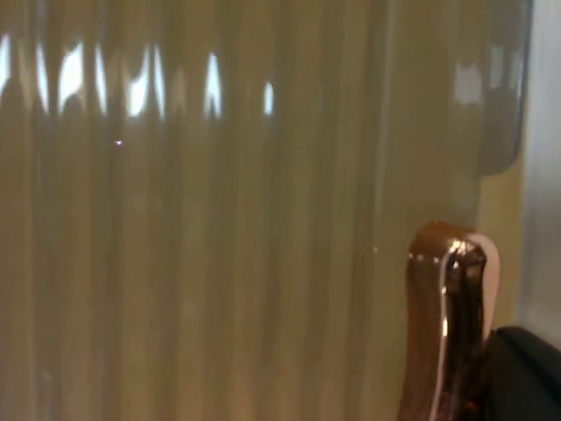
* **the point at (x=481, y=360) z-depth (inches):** 4.8
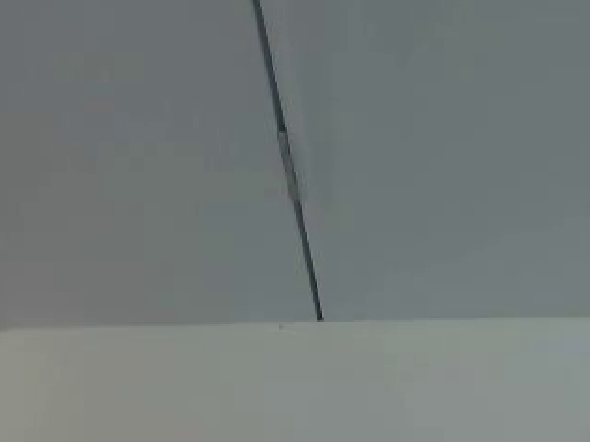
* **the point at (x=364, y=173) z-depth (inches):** 22.2
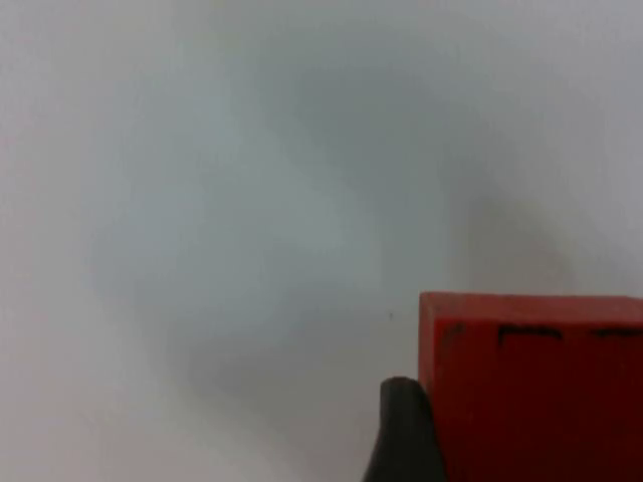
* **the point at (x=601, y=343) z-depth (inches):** 4.0
